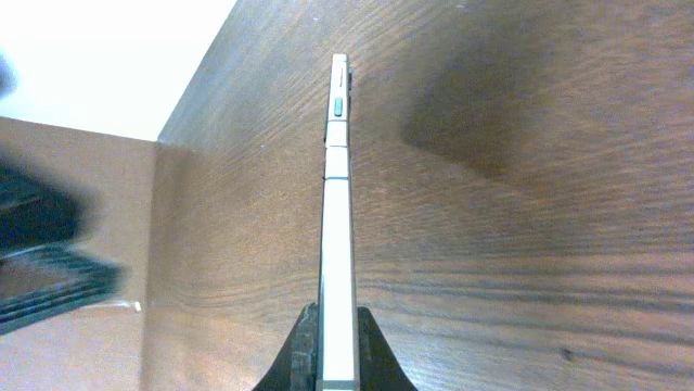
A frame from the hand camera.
How far does the surface at (522, 54) lie from the point of view of this shot?
=> approx. 15.5 centimeters
What is the true 3D distance from the surface at (448, 178) to the surface at (43, 349)?
=> approx. 90.0 centimeters
Determine whether the surface at (243, 299) or the surface at (43, 349) is closer to the camera.
=> the surface at (243, 299)
